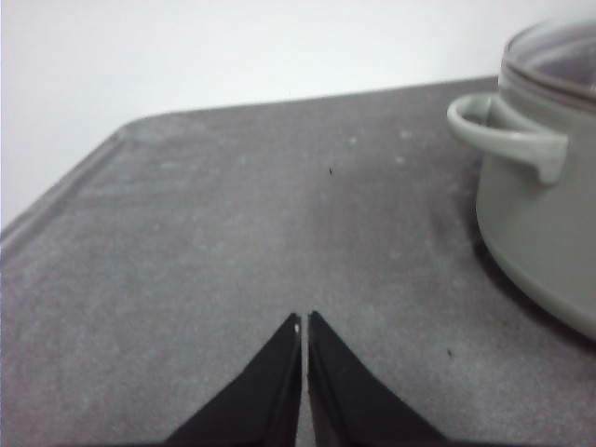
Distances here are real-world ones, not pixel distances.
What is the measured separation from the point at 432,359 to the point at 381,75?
0.55 metres

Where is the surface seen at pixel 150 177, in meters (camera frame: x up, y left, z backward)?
(0.056, 0.197, -0.523)

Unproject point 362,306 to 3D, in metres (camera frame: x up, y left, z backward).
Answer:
(-0.058, -0.036, -0.293)

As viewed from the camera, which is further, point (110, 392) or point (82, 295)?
point (82, 295)

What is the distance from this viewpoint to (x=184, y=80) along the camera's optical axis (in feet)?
2.33

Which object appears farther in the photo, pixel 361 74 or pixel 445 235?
pixel 361 74

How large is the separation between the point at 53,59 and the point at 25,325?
21.84 inches

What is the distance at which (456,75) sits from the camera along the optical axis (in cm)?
69.4

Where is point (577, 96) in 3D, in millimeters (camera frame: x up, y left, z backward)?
(56, -118, -188)

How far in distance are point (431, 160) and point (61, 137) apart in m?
0.66

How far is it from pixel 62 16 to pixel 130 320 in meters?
0.59

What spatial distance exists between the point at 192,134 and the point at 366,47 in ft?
1.00

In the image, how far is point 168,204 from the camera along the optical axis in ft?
1.49

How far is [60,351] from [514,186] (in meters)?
0.31

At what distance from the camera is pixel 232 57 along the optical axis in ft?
2.26

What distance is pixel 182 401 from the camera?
0.812 ft

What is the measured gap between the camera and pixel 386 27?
0.66m

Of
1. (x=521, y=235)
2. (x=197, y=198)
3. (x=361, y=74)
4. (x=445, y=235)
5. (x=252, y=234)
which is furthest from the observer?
(x=361, y=74)

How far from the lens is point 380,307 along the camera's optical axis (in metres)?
0.29

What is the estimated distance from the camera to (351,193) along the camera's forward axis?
42.7 centimetres

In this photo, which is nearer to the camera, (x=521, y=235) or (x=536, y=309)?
(x=521, y=235)

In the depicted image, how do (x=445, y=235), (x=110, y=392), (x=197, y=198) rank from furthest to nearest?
(x=197, y=198)
(x=445, y=235)
(x=110, y=392)

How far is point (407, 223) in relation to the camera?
370mm
